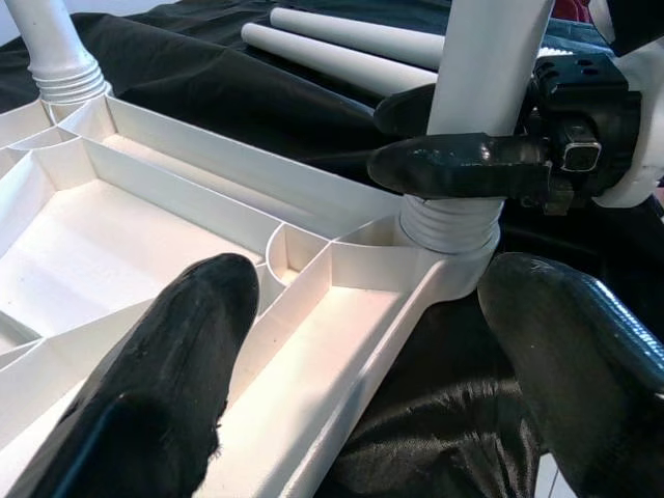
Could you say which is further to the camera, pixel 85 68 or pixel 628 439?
pixel 85 68

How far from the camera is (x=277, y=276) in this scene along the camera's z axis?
0.752 ft

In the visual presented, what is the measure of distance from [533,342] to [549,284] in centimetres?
1.2

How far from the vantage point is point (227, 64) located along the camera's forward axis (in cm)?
34.1

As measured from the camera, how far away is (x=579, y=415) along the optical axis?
0.069 metres

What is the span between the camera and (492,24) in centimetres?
14.5

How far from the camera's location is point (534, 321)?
0.081 metres

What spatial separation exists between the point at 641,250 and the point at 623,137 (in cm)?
11.0

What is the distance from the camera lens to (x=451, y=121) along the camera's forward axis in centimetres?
17.0

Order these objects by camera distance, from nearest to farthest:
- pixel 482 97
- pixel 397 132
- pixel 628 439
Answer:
pixel 628 439 → pixel 482 97 → pixel 397 132

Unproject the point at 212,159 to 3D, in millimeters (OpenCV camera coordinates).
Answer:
(-85, -63, 291)

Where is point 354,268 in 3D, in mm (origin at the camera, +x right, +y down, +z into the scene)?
(9, 9, 219)

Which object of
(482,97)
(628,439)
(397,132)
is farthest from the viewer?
(397,132)

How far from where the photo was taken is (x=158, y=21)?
552 millimetres

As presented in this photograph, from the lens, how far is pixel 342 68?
1.279 feet

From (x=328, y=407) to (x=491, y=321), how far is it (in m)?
0.098

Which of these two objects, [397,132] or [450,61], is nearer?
[450,61]

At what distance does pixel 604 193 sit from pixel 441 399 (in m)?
0.110

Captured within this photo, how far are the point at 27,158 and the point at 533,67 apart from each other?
0.296 m

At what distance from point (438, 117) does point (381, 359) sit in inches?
4.09

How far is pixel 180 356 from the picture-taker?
0.063 m

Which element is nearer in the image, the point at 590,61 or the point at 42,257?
the point at 590,61

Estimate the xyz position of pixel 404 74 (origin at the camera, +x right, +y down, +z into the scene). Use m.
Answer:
(0.058, -0.151, 0.361)
